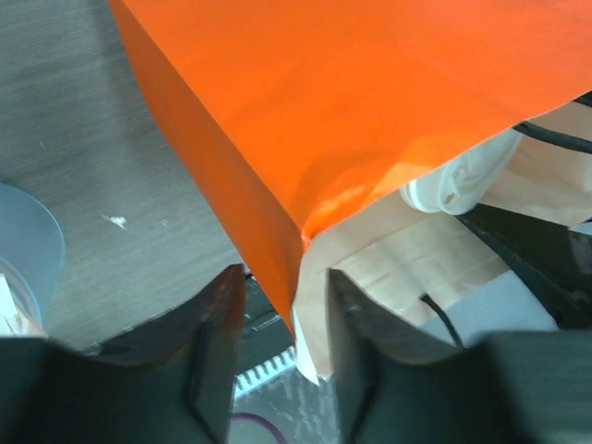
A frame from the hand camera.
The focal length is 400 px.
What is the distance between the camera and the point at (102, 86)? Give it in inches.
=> 12.4
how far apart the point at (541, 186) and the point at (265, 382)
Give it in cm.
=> 34.6
